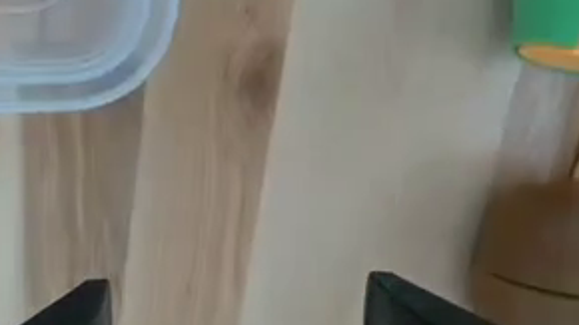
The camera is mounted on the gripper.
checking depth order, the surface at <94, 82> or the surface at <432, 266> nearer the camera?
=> surface at <94, 82>
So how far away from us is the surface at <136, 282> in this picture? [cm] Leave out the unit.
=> 21.4
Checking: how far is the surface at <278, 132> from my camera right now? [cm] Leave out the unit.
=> 21.9
